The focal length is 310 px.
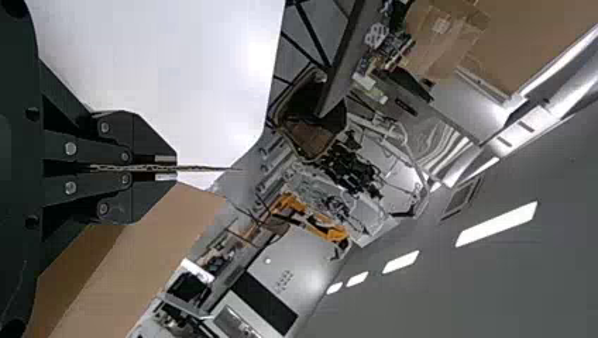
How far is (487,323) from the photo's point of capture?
8.733ft

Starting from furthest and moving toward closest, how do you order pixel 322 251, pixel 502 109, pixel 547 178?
1. pixel 322 251
2. pixel 502 109
3. pixel 547 178

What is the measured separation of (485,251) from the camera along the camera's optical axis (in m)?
3.440

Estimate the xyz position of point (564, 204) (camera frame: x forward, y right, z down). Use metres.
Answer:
(2.781, 2.443, 0.342)

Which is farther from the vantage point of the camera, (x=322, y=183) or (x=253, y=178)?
(x=322, y=183)

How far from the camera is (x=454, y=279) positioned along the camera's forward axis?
3622 millimetres

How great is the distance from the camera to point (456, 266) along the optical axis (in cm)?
379.5

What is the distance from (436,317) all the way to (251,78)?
3845 mm

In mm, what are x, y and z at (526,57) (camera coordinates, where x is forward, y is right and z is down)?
(2723, 2049, -1003)

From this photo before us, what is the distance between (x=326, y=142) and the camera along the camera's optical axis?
7.445 feet

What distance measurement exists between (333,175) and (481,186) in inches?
109.55

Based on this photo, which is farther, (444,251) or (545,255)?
(444,251)

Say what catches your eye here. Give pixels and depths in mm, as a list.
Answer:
- cardboard box (447, 37): 1400 mm

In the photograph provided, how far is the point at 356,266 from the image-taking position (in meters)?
8.681

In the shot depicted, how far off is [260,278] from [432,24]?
31.340ft

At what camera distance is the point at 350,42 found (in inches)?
42.31

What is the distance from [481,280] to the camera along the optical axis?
3.150m

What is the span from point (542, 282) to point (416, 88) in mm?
2947
